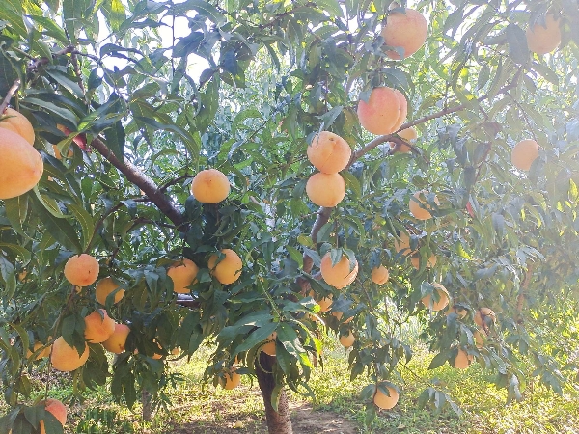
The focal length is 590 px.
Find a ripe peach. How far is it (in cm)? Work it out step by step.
Location: (404, 32)
Edge pixels: (390, 56), (417, 11)
Size in the image = √((417 − 390)² + (56 − 11)²) = 52 px
True size ≈ 8.3 cm
Depth = focal length × true size / size in the image = 590 × 8.3 / 52 = 94.2 cm
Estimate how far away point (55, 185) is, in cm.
75.9
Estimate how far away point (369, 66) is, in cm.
90.9
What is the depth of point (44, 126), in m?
0.74
